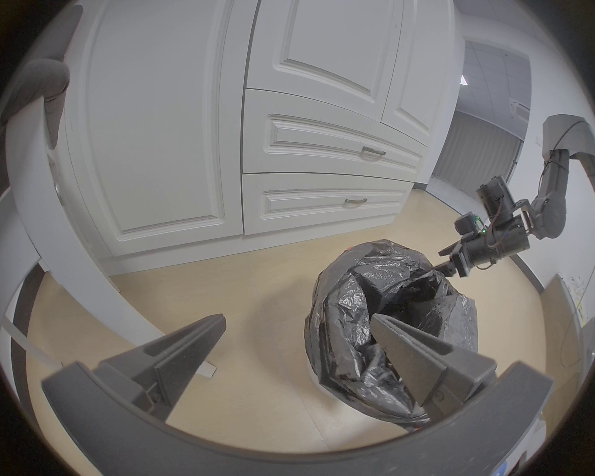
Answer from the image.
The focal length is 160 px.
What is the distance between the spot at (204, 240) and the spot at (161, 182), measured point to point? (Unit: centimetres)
19.4 centimeters
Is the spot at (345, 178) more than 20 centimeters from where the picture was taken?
Yes
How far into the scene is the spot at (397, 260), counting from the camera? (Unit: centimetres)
21.1 centimeters
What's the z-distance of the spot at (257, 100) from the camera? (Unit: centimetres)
25.3 centimeters
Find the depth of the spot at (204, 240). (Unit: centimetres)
41.2 centimeters
